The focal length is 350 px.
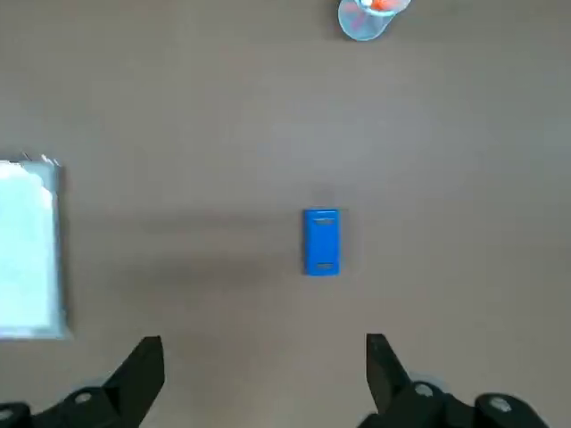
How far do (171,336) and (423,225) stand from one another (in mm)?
477

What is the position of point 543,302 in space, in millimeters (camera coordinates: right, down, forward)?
(457, 155, 609)

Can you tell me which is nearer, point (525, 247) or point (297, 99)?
point (297, 99)

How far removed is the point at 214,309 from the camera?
0.599 m

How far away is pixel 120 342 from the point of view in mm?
603

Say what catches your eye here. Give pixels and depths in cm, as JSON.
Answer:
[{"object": "blue eraser", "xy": [322, 242], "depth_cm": 55.8}]

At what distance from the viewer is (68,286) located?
0.589 m

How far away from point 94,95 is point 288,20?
33.4 centimetres

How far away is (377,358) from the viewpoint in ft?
0.389

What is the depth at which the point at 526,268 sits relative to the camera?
601mm

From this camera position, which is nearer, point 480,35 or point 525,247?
point 480,35

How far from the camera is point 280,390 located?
0.620m

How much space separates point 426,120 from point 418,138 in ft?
0.102

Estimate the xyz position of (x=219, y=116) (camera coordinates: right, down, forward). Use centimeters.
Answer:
(-10.8, -16.1, 56.0)

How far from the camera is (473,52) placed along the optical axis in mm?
555

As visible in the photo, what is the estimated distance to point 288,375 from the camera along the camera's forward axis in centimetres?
61.7

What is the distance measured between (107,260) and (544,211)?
2.473ft
